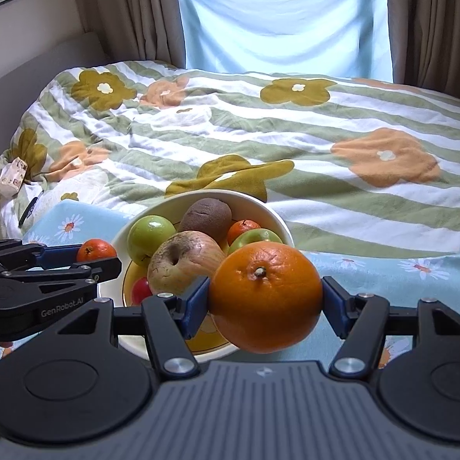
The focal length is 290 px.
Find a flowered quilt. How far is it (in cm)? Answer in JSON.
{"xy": [367, 167], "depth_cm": 65.6}
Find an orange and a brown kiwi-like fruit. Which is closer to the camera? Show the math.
Orange: at (265, 295), depth ≈ 11.2 cm
Brown kiwi-like fruit: at (208, 216), depth ≈ 29.5 cm
Depths: 11.2 < 29.5
Answer: orange
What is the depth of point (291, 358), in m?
0.221
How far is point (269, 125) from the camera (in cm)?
85.5
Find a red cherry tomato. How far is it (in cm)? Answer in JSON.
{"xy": [143, 286], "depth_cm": 24.9}
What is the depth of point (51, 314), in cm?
11.8
